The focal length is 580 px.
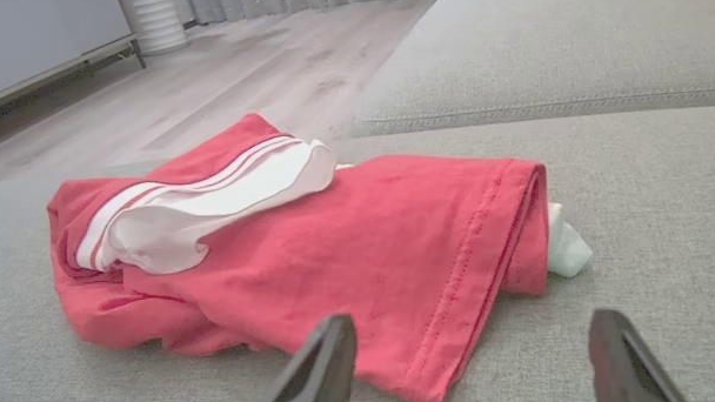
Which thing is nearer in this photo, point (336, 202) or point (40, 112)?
point (336, 202)

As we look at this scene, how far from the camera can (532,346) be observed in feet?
0.731

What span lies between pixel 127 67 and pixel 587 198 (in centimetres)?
336.8

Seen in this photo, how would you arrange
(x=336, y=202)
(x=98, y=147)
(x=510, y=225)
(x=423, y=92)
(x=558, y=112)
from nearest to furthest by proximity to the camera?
(x=510, y=225) → (x=336, y=202) → (x=558, y=112) → (x=423, y=92) → (x=98, y=147)

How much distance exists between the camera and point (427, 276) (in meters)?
0.239

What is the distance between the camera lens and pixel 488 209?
0.243 metres

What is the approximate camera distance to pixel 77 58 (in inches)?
111.14

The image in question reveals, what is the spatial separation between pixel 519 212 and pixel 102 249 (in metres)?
0.201

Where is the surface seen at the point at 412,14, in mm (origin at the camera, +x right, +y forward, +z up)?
(302, 3211, 976)

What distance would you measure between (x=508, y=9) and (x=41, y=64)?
2.304 m

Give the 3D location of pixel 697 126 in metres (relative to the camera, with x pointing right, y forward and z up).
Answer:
(0.235, 0.378, 0.055)

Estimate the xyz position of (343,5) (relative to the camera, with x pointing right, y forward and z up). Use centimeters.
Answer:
(-6.3, 397.5, 123.8)

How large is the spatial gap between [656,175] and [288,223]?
0.694 feet

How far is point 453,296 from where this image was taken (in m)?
0.234

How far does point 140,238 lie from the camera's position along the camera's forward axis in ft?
0.910

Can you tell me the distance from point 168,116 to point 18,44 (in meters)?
0.738

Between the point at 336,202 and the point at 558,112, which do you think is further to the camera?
the point at 558,112

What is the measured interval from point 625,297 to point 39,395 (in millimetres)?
267

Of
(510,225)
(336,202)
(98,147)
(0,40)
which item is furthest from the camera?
(0,40)

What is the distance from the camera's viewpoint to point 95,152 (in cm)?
207.6

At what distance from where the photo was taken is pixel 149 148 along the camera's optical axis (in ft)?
6.487

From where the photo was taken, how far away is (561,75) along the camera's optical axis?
2.075 feet

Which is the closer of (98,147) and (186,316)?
(186,316)
